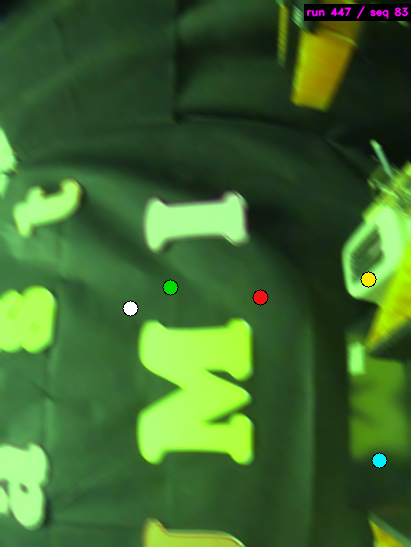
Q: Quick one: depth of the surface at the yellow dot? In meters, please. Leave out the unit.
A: 0.522
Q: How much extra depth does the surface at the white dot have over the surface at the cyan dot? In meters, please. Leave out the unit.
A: 0.497
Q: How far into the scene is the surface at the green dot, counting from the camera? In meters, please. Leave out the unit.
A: 0.849
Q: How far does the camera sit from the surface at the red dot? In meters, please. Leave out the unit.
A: 0.796
